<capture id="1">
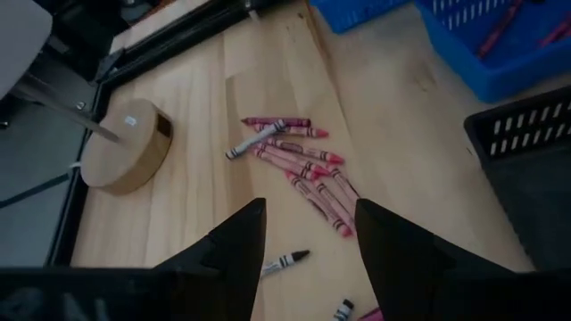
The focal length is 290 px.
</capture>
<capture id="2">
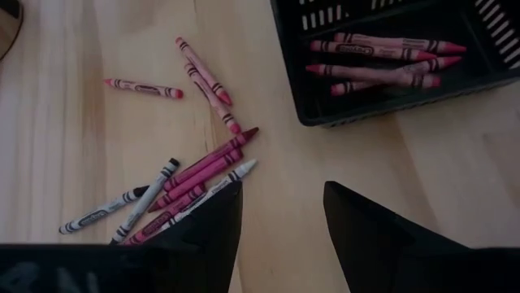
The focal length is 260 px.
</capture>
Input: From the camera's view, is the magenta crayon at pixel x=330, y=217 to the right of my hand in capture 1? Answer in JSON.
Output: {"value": true}
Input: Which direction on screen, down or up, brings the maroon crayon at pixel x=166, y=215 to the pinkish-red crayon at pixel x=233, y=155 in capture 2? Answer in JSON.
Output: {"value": "up"}
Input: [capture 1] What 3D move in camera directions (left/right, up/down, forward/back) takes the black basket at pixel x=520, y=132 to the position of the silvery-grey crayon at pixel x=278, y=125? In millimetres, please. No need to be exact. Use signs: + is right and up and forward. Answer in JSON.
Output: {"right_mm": -172, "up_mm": 19, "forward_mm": 112}
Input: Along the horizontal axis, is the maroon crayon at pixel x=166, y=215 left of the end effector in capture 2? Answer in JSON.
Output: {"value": true}
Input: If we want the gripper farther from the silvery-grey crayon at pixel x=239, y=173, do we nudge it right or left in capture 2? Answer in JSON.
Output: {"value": "right"}
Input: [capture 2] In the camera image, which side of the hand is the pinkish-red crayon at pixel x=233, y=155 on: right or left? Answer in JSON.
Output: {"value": "left"}
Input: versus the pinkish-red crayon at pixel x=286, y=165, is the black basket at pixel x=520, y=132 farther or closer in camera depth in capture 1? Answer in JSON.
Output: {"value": "closer"}
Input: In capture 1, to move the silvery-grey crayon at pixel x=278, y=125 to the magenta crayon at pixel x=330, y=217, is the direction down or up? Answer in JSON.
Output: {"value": "down"}
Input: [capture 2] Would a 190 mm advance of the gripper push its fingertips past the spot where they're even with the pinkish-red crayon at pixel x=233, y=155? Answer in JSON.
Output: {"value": true}
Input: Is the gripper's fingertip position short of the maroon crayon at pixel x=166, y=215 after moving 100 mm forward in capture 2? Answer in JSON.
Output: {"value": false}
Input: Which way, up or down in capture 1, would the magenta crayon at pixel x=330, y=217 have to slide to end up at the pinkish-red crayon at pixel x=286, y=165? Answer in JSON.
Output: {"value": "up"}
